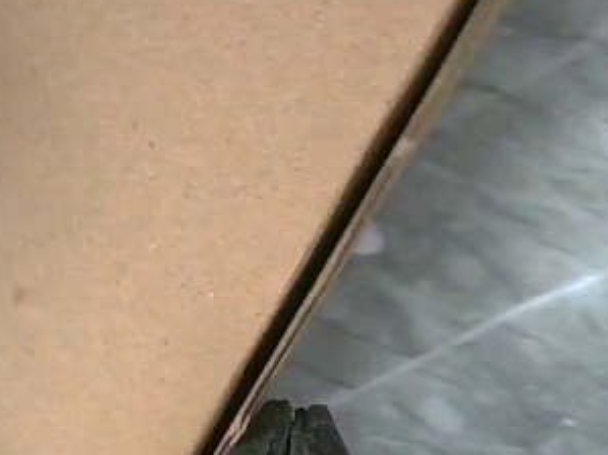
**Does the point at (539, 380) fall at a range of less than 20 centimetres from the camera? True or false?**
true

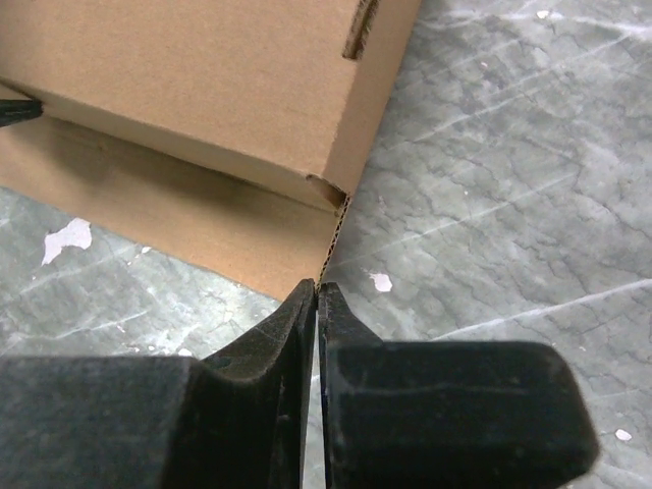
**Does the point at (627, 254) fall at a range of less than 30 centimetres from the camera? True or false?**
true

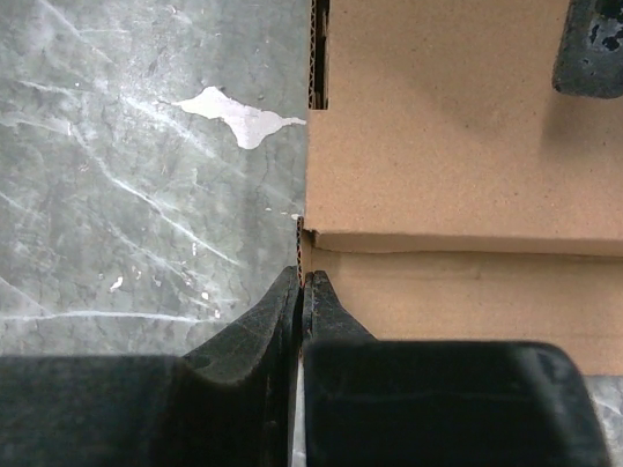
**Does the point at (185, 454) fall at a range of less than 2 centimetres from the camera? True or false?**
false

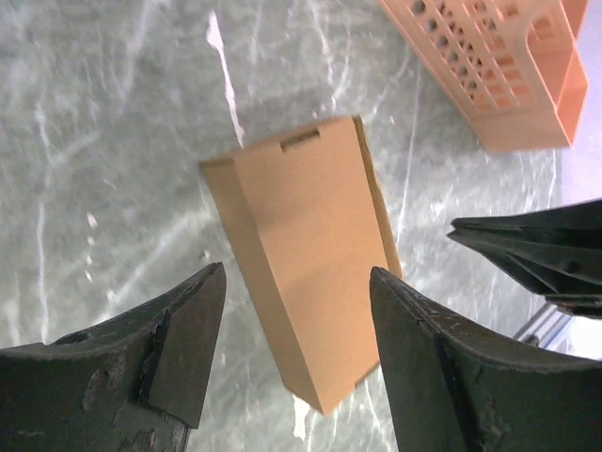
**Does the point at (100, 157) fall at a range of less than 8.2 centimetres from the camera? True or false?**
false

